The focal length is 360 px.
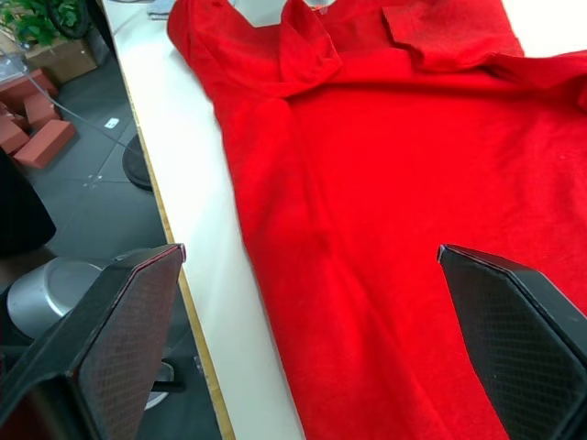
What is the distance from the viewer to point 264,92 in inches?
11.07

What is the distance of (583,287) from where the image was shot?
0.163 meters

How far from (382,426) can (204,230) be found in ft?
0.461

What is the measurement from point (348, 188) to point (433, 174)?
0.051m

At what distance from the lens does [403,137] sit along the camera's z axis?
0.779 feet

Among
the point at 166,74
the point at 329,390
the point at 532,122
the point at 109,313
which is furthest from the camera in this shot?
the point at 166,74

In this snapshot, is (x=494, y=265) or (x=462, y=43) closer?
(x=494, y=265)

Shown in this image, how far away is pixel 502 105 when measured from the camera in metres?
0.237

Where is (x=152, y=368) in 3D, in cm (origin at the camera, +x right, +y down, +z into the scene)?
(-3.2, 3.4, 8.1)

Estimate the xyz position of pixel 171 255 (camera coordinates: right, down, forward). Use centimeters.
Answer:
(-3.3, 1.0, 9.8)

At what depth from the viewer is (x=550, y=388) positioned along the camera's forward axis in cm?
6.1

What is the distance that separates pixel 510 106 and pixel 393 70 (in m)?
0.086

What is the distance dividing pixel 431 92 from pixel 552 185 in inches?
4.16

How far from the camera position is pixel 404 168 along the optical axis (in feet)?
0.730

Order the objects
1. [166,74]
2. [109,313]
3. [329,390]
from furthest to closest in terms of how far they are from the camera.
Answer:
1. [166,74]
2. [329,390]
3. [109,313]

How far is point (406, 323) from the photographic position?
0.168 meters

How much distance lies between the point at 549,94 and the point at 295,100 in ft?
0.567

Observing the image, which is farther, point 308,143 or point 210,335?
point 308,143

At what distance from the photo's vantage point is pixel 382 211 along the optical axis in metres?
0.207

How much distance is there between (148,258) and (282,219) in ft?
0.440

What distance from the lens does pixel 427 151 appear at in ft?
0.743

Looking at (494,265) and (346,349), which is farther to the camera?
(346,349)

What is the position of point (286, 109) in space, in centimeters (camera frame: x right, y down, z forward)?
(-0.5, -8.0, 26.6)
